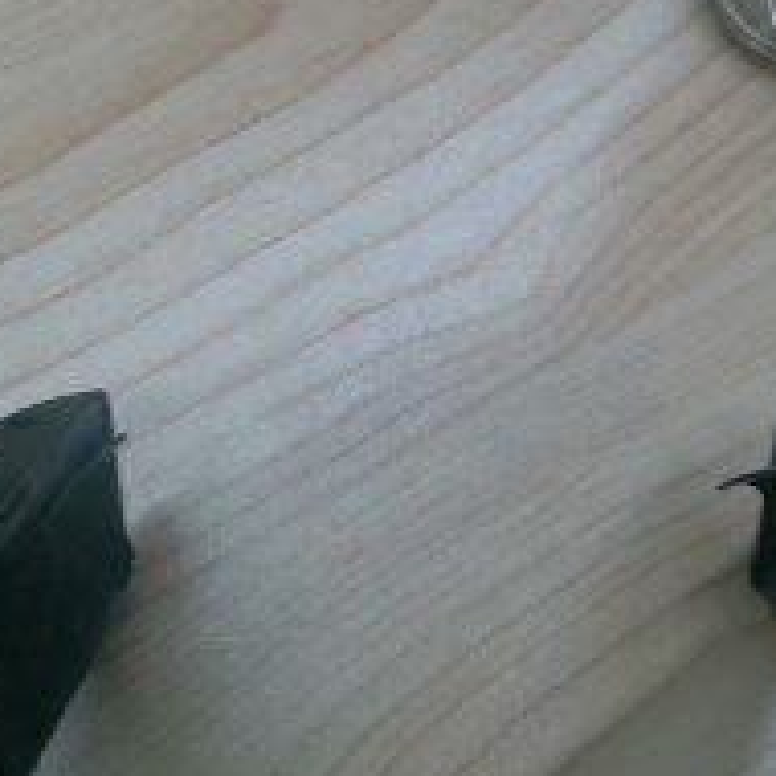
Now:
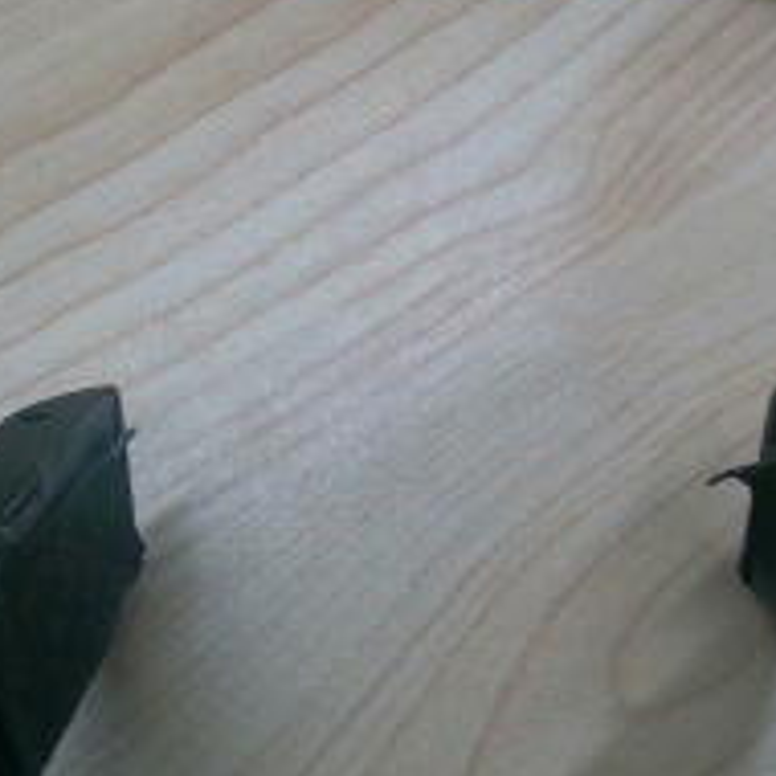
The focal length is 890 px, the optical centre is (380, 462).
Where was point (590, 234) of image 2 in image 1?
[539, 346]
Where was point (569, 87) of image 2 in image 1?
[536, 172]
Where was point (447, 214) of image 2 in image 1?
[387, 314]
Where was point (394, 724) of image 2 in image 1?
out of view
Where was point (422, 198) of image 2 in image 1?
[362, 293]
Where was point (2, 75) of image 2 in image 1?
out of view
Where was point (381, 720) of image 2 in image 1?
out of view
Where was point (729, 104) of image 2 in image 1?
[709, 200]
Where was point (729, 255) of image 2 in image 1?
[689, 378]
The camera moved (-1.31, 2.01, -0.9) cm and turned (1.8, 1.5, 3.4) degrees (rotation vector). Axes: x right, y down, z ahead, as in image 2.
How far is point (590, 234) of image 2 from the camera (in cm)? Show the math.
In image 1: (539, 346)
Lens distortion: small
Corrected for the turn = (539, 346) rotated by (-1.8, -1.5, -3.4) degrees = (508, 366)
Disparity in y = 366 − 234 = 132 px
Pixels from centre = 366 − 462 = -96 px
Depth = (focal length × move down − pixels from centre × move ahead) ÷ disparity = (890 × 2.01 − (-96) × (-0.9)) ÷ 132 = (1788.9 − 86.4) ÷ 132 = 1702.5 ÷ 132 = 12.9 cm
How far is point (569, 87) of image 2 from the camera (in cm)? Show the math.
In image 1: (536, 172)
Lens distortion: small
Corrected for the turn = (536, 172) rotated by (-1.8, -1.5, -3.4) degrees = (494, 196)
Disparity in y = 196 − 87 = 109 px
Pixels from centre = 196 − 462 = -266 px
Depth = (focal length × move down − pixels from centre × move ahead) ÷ disparity = (890 × 2.01 − (-266) × (-0.9)) ÷ 109 = (1788.9 − 239.4) ÷ 109 = 1549.5 ÷ 109 = 14.2 cm
